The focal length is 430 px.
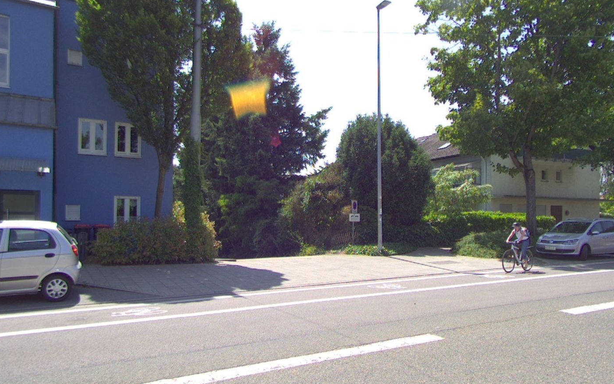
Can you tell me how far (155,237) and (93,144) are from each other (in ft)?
28.1

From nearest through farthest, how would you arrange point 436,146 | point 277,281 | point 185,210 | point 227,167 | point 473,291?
point 473,291 → point 277,281 → point 185,210 → point 227,167 → point 436,146

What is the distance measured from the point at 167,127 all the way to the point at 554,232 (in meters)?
16.1

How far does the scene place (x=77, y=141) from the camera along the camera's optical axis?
51.0 ft

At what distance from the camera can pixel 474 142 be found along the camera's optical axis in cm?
2244

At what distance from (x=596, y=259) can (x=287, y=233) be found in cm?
1572

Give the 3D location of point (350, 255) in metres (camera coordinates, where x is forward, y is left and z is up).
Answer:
(16.46, -1.65, -2.33)

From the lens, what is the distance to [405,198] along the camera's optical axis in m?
21.3

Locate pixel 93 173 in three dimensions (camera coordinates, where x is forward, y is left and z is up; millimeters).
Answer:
(15697, 7905, 666)

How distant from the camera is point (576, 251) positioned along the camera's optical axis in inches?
723

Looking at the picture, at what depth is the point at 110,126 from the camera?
52.8 ft

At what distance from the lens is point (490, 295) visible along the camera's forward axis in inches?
320

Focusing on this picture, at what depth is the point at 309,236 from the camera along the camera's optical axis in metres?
24.6

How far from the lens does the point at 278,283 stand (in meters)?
10.6

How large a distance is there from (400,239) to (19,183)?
1558 cm

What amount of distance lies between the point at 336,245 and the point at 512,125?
9.93m

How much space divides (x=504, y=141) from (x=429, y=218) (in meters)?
5.12

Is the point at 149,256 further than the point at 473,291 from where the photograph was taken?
Yes

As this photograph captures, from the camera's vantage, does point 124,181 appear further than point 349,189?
No

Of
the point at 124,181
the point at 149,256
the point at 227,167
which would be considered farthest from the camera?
the point at 227,167

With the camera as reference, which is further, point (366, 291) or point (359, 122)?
point (359, 122)

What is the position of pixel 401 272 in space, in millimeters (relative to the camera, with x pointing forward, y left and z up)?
(12874, -2791, -2296)

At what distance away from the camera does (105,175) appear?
52.2ft
